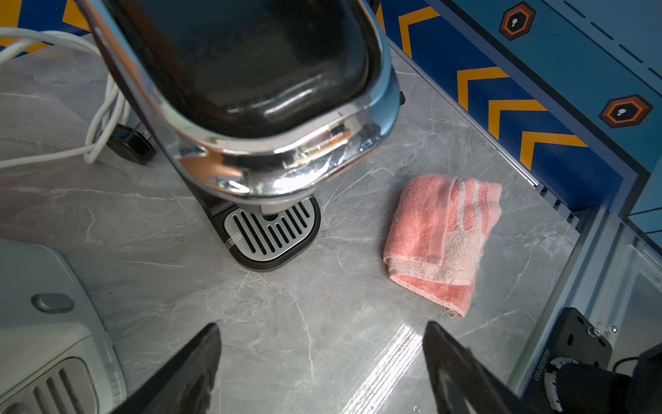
how far forward must the claw go to be level with the pink cloth located at (449, 210)
A. 0.091 m
B. 0.128 m
C. 0.180 m
D. 0.065 m
-> C
does the tool need to go right to center on the pink cloth located at (449, 210)
A. No
B. Yes
-> B
